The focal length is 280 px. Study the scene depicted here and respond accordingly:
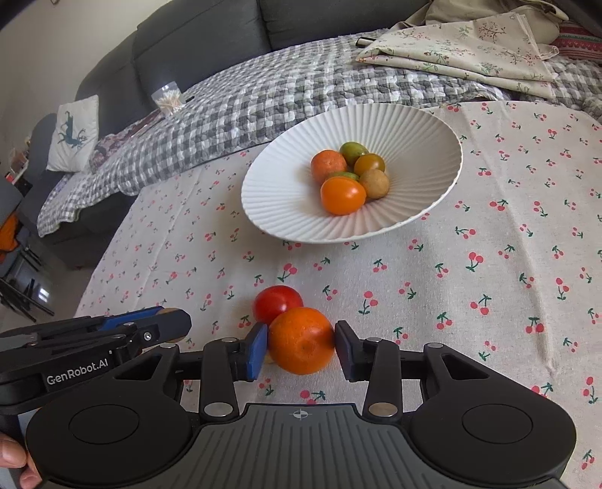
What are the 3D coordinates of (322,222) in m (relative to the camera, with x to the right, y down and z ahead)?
(0.017, -0.031, 0.229)

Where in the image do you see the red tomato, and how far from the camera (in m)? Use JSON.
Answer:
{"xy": [277, 303], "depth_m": 0.195}

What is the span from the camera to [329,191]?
0.228 metres

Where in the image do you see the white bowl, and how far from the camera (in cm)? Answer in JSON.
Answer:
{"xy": [414, 124], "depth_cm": 25.3}

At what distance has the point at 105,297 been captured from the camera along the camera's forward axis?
1.113ft

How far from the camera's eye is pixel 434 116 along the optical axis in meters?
0.238

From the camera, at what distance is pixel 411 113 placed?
0.258 metres

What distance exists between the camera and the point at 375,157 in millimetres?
249

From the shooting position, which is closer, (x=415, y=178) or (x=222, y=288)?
(x=415, y=178)

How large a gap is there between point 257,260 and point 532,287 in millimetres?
236

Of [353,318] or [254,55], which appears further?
[254,55]

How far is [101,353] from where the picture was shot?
0.100m

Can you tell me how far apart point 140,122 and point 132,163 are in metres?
0.546

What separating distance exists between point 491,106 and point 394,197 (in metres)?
0.206

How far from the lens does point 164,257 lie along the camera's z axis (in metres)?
0.334

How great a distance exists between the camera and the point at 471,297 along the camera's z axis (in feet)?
0.552

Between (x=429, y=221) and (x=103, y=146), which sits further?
(x=103, y=146)

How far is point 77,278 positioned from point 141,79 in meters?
1.067

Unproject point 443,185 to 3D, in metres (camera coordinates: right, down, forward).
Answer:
(0.106, -0.056, 0.187)
